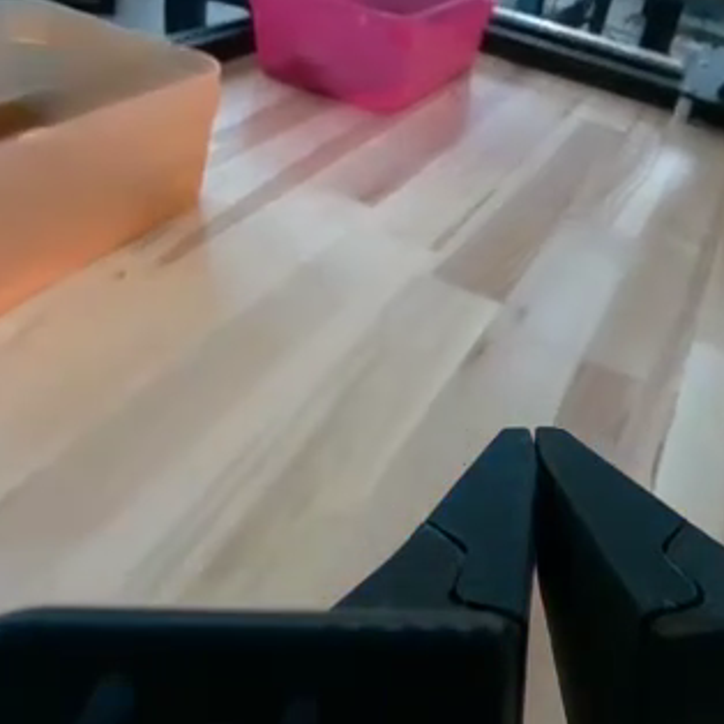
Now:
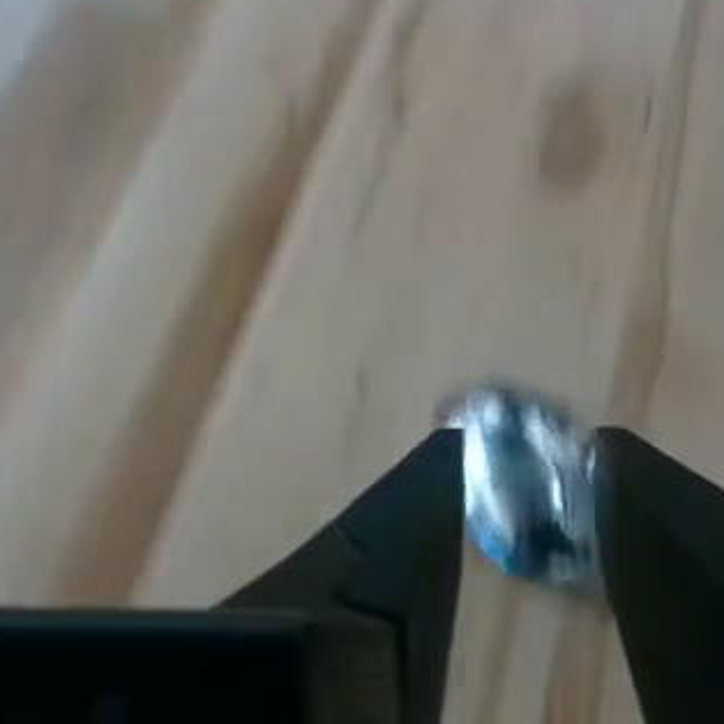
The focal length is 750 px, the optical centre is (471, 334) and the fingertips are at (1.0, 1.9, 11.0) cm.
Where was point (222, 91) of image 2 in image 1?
[698, 437]
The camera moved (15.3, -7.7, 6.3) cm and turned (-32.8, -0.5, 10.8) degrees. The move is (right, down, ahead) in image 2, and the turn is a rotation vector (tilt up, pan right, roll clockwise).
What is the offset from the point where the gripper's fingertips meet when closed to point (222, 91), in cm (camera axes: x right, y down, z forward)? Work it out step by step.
Same point in image 1: (698, 437)
Lens distortion: small
Without the rotation = (698, 437) rotated by (32.8, 0.5, -10.8) degrees = (704, -67)
Shift in x = 704 - 222 = 482 px
Pixels from centre = 704 - 471 = 233 px
Depth = (focal length * move right - pixels from centre * move ahead) / shift = (750 * 15.3 - 233 * 6.3) / 482 = (11475 - 1467.9) / 482 = 10007.1 / 482 = 20.8 cm
Right of the camera = (x - centre x) * depth / focal length = (222 - 471) * 20.8 / 750 = -6.9 cm
Down from the camera = (y - centre y) * depth / focal length = (91 - 334) * 20.8 / 750 = -6.7 cm
From the fingertips = (right, down, depth) - fingertips = (-6.9, -6.7, 20.8) - (1.0, 1.9, 11.0) = (-7.9, -8.6, 9.8) cm
Between the fingers? no
